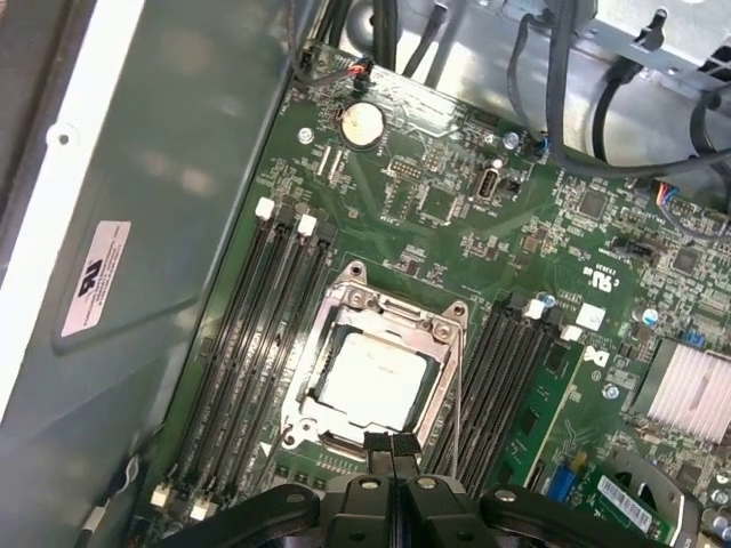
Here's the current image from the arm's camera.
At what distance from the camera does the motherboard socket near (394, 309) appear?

22.6 cm

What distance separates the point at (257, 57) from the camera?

17.0 cm

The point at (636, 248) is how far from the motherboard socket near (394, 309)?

12.6 cm

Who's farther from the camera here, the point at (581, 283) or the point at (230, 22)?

The point at (581, 283)

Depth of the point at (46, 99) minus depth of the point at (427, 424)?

-16.4 cm

